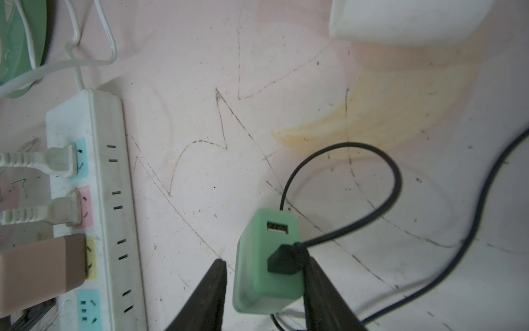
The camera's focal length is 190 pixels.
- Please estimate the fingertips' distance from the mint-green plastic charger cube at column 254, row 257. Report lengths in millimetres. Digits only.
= 18
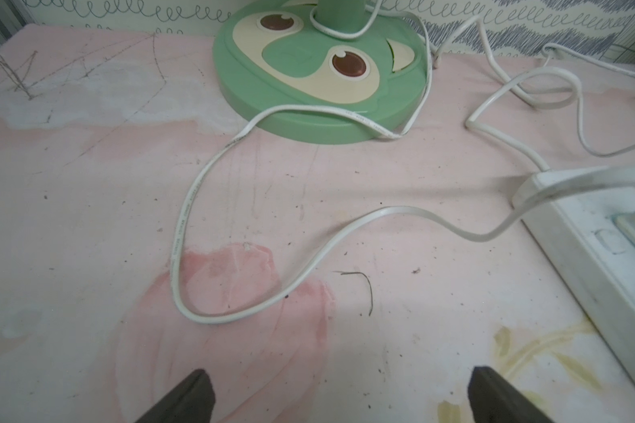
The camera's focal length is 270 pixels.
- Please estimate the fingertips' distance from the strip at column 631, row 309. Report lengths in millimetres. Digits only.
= 170
